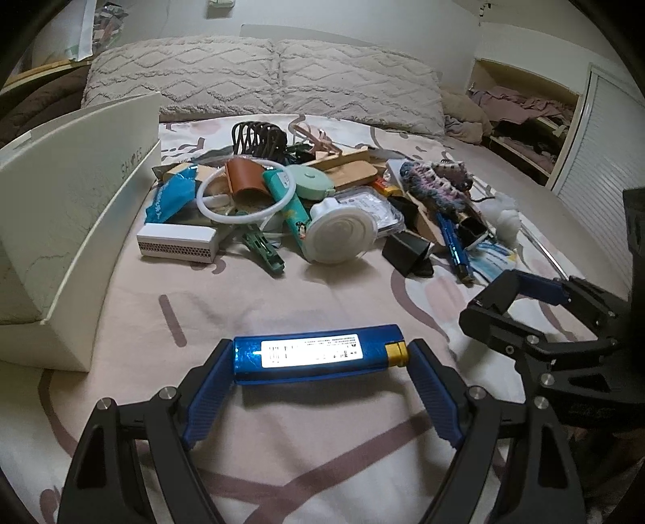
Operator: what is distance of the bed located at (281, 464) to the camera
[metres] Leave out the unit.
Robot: 0.084
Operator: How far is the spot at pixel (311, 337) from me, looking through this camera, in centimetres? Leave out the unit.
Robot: 10.9
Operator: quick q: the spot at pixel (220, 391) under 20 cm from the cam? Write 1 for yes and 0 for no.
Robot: 1
